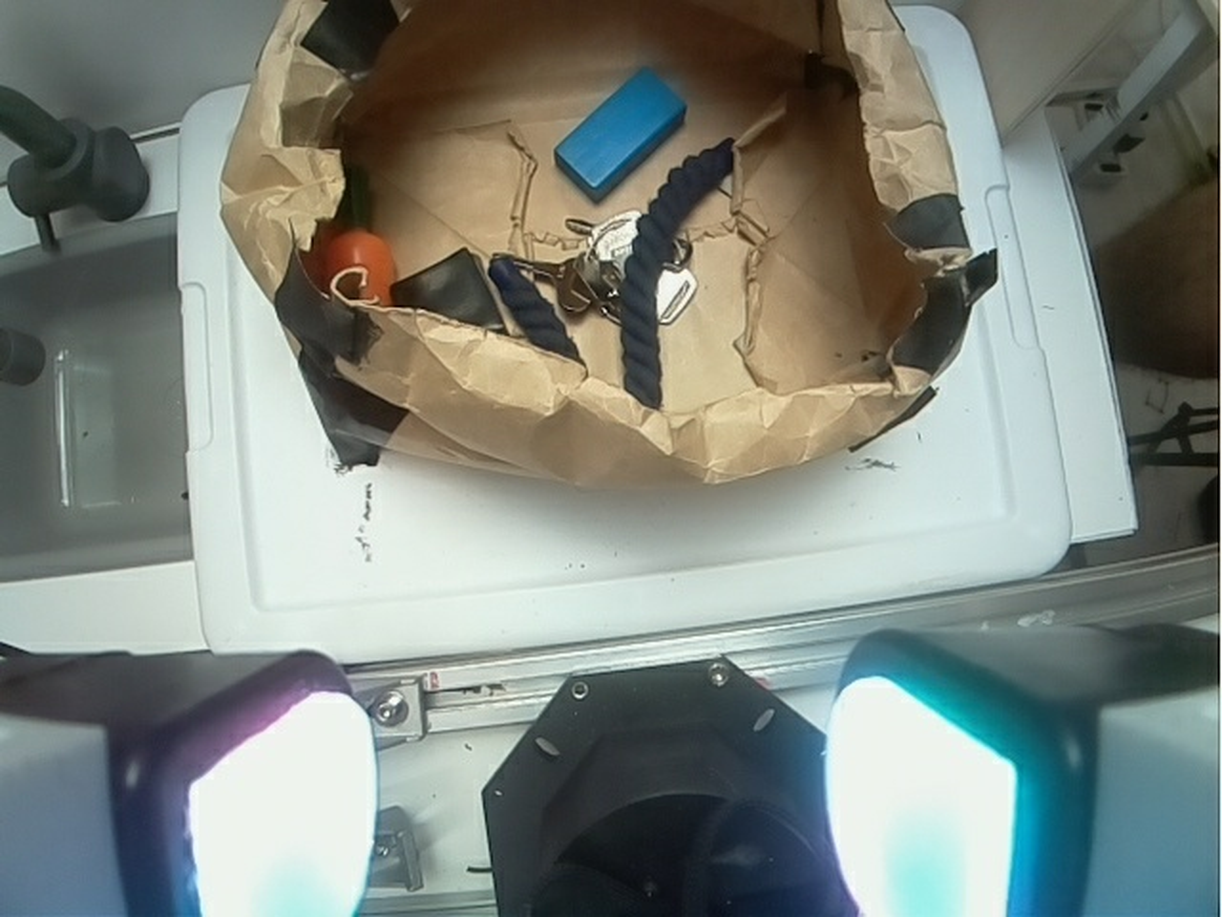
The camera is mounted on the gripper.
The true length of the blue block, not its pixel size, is 6.7 centimetres.
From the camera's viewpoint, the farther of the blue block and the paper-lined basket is the blue block.
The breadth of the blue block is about 3.4 centimetres.
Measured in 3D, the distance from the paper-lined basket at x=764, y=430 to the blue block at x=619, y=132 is 18.2 centimetres.
